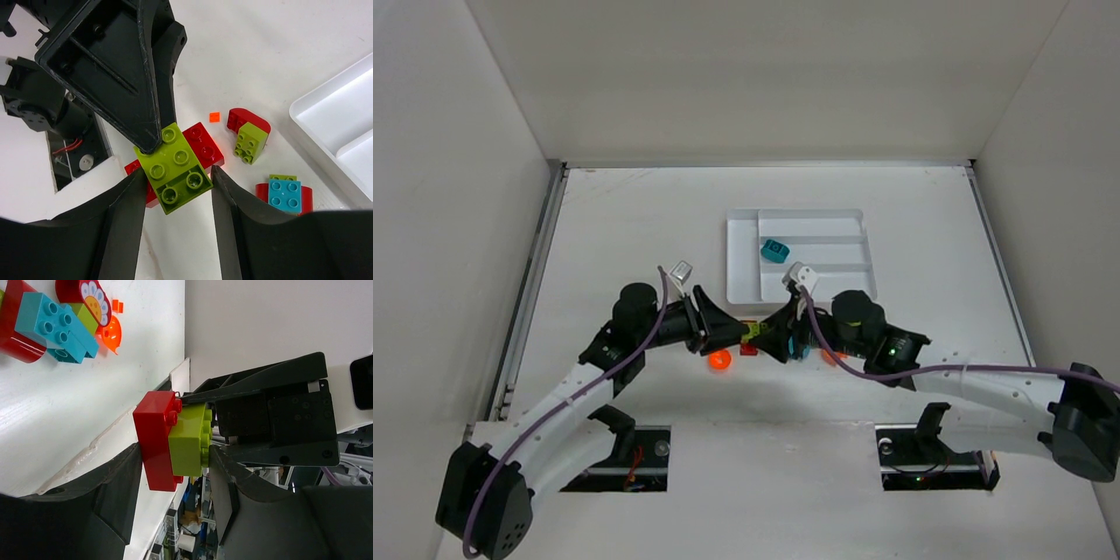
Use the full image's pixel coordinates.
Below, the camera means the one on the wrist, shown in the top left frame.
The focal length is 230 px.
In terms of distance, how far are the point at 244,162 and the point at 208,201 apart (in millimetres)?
73

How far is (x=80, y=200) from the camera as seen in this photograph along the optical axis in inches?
14.82

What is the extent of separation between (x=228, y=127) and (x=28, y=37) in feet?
2.089

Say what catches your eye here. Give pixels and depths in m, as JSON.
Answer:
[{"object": "smaller yellow-green brick", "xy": [173, 166], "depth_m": 0.133}, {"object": "green brick", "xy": [247, 133], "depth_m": 0.287}]

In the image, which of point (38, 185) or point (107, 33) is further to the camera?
point (38, 185)

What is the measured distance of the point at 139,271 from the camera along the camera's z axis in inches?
11.96

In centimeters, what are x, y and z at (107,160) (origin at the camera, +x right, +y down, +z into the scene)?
(-13.6, 3.2, 39.2)

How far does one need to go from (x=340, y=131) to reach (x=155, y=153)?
0.266 m

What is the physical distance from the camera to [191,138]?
0.512 ft

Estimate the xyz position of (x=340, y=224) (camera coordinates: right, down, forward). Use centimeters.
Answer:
(2.2, 1.2, 3.3)

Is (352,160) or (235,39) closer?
(352,160)

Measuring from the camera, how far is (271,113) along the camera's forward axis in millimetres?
334

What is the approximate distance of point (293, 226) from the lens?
4.0cm

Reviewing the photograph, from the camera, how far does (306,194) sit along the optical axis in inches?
9.86

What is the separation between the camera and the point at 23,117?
32.9 centimetres

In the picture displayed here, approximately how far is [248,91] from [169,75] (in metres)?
0.205

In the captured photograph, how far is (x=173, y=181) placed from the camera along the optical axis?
133mm

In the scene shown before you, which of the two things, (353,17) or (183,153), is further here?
(353,17)
